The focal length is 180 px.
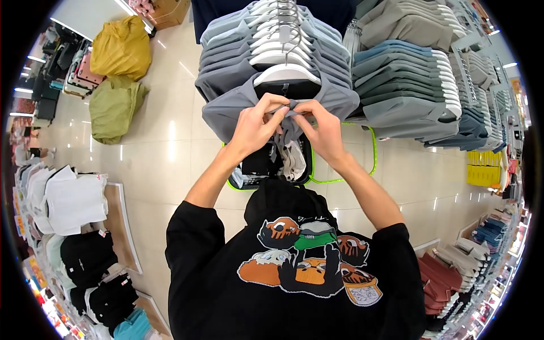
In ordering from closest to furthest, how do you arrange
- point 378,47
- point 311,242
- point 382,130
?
1. point 311,242
2. point 378,47
3. point 382,130

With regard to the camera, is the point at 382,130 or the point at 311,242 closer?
the point at 311,242

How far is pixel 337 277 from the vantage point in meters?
0.218

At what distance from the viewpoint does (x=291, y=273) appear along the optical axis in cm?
24.5

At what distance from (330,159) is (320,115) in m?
0.092

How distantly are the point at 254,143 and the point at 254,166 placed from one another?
78.9 cm

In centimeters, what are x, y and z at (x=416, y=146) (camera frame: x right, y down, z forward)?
(169.1, -26.3, 146.3)

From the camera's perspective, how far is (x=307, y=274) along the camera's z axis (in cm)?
23.5

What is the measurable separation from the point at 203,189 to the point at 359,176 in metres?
0.325

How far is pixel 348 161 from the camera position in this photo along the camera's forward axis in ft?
1.098

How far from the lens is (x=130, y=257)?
1.485 metres

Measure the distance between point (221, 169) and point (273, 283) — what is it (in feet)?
0.767

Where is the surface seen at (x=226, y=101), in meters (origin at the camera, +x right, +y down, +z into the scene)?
(-0.100, -0.156, 0.371)

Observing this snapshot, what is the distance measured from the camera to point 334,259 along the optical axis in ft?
0.849

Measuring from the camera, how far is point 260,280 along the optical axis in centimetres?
23.8

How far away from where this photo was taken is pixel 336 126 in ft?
1.010

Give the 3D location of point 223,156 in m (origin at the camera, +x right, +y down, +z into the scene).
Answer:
(-0.094, -0.027, 0.344)

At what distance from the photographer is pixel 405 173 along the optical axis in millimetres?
1585

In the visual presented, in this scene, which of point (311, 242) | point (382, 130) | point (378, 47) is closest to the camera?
point (311, 242)

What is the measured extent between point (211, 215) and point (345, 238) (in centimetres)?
33.8

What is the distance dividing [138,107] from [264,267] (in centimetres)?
184.2
